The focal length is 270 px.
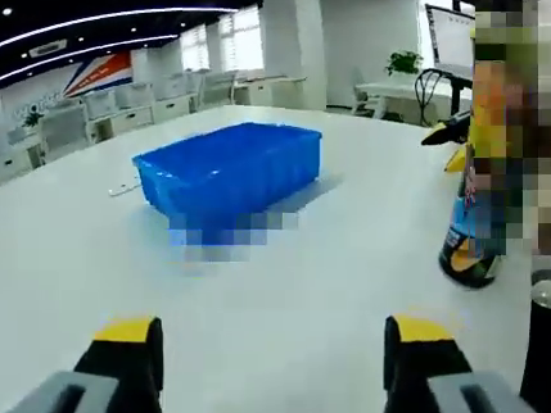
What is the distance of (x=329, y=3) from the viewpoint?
3945 mm

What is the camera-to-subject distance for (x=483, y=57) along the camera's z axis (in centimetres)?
11.6

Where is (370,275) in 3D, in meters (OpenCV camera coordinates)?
(0.085, 0.062, 0.226)

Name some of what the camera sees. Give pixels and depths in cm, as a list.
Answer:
- blue rectangular box (230,173): 27.8 cm
- chip container (475,216): 16.8 cm

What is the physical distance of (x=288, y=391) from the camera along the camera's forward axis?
0.141 meters

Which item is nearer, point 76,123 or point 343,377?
point 343,377

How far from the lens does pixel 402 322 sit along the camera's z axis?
9.2 centimetres

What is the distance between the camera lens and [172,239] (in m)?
0.294

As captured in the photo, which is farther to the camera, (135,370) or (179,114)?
(179,114)

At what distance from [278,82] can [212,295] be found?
347.9cm

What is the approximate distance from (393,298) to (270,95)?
326.9cm

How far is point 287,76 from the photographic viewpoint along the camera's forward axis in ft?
12.906

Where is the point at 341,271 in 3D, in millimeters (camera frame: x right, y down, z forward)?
(59, 59, 235)

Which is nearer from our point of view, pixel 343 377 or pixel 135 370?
pixel 135 370

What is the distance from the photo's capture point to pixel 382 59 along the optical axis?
3904mm

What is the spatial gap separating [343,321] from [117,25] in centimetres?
665.8

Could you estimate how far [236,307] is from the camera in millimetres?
207

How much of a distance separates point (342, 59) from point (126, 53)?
5.280 metres
